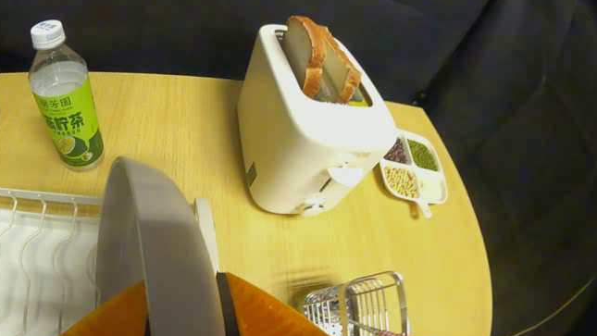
> Which is further into the scene, pixel 314,201 or the cream toaster seen at 301,138?
pixel 314,201
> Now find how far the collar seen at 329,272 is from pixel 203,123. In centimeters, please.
not visible
